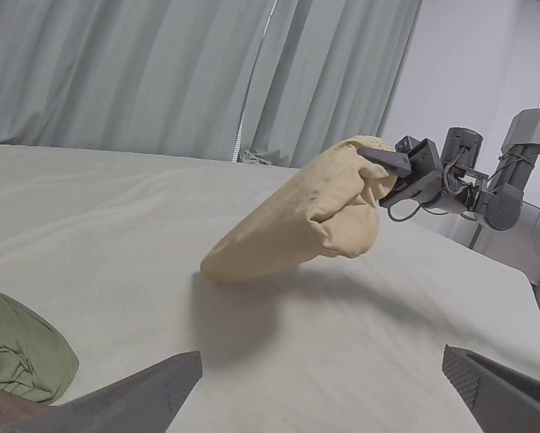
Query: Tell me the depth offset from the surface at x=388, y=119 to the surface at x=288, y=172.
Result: about -503 millimetres
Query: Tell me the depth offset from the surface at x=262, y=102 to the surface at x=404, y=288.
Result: about -891 millimetres
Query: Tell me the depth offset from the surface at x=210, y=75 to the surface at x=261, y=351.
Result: about -850 millimetres
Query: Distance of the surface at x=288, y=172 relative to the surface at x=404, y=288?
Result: about 1129 millimetres
